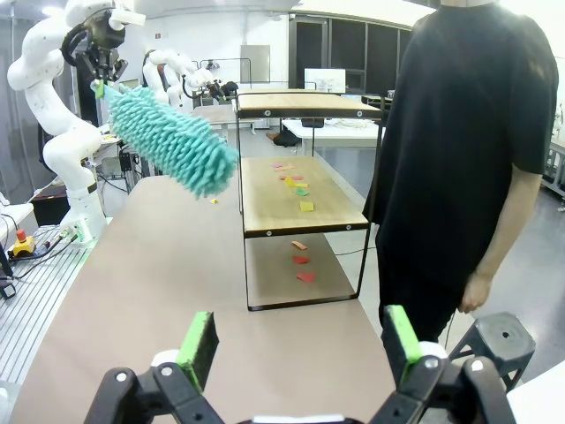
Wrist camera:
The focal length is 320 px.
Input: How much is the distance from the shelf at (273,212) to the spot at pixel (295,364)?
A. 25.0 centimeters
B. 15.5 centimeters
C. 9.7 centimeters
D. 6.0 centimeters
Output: A
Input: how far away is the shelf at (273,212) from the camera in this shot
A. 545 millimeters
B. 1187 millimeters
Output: A
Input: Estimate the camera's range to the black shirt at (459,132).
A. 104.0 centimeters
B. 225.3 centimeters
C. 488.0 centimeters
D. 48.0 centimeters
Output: D
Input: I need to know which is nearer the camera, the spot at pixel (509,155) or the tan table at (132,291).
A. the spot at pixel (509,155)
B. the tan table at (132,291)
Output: A
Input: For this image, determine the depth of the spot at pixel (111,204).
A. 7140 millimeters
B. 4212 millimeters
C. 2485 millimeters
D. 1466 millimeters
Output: C
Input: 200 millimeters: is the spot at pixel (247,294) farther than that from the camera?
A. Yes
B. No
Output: A
